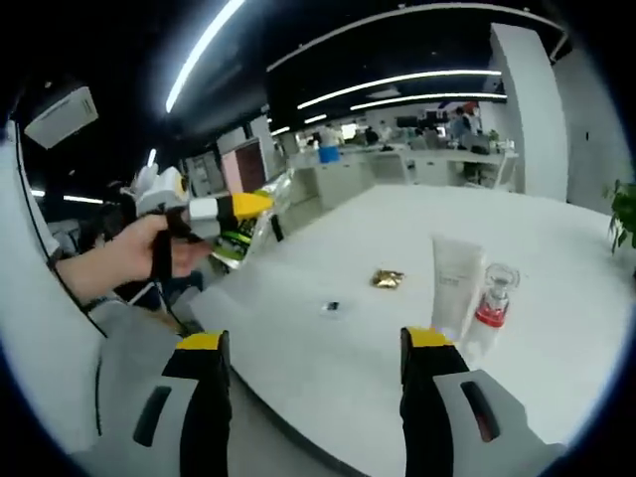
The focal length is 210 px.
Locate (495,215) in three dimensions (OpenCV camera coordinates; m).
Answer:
(0.657, -0.088, 0.551)

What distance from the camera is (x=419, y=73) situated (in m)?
2.966

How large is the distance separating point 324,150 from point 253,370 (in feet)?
10.213

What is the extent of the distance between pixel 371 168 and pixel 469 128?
9.140 ft

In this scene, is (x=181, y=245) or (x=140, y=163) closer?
(x=181, y=245)

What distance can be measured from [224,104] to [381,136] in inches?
183.64

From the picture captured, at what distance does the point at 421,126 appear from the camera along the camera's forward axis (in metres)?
3.821

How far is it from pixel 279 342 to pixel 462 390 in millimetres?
349

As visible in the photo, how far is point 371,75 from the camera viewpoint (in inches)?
127.64

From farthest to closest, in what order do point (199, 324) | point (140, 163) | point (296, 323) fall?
point (140, 163) > point (199, 324) > point (296, 323)

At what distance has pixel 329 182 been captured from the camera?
295.9 cm

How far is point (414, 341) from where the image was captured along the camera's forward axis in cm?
9.1

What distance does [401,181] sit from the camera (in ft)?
6.186

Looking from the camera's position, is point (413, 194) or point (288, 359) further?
point (413, 194)

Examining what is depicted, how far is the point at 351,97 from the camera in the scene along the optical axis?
4106 millimetres

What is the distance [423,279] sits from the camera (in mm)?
401

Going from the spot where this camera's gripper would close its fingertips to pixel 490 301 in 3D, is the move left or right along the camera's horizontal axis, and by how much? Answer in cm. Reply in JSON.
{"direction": "right", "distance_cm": 16.0}

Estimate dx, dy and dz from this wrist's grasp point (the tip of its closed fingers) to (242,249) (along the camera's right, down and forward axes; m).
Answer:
(-0.090, -0.044, 0.096)

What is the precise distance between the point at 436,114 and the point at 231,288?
5.108 m

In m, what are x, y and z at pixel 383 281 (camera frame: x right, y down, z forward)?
(0.148, 0.092, 0.433)

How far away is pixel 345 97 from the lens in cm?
408.7

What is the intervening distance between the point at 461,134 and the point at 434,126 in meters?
0.924

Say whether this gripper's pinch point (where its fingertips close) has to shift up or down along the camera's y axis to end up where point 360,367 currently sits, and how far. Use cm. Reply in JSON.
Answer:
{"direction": "down", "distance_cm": 13.5}

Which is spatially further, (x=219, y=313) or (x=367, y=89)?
(x=367, y=89)

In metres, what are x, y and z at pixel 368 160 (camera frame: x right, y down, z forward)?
(0.581, -0.855, 2.122)

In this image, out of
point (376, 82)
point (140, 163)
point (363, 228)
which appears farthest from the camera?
point (376, 82)

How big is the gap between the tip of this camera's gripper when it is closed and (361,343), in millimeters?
222
